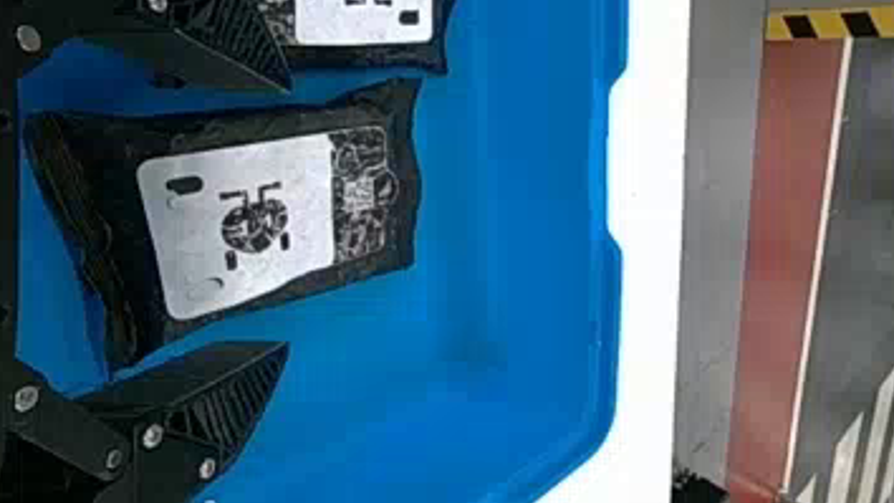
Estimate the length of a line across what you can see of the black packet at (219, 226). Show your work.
Actual size ≈ 12.9 cm
Edge pixels: (69, 242), (415, 207)
Apparent size = √((415 − 69)² + (242 − 207)²) = 348 px
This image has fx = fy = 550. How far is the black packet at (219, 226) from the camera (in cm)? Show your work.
Depth = focal length × actual size / apparent size = 550 × 12.9 / 348 = 20.4 cm
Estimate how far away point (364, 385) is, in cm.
28.7
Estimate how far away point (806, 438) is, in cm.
353.0
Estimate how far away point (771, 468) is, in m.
3.172
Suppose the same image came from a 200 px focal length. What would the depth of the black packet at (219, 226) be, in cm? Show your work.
Depth = focal length × actual size / apparent size = 200 × 12.9 / 348 = 7.4 cm
